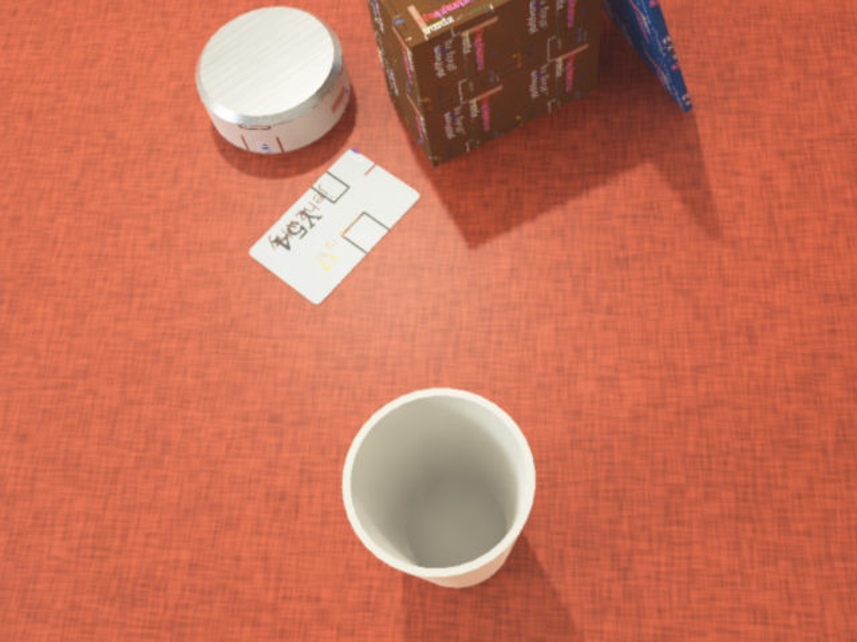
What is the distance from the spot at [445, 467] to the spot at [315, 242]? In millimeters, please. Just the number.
155

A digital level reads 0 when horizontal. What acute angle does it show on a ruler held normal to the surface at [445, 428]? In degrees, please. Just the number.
8

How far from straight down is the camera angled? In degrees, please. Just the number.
26

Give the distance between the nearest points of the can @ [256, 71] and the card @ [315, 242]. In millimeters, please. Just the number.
16

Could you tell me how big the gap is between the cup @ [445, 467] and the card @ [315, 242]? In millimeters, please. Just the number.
115

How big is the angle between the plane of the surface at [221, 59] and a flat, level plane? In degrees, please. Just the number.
0

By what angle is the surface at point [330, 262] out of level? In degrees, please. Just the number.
0

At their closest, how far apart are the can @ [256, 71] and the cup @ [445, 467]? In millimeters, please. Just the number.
206

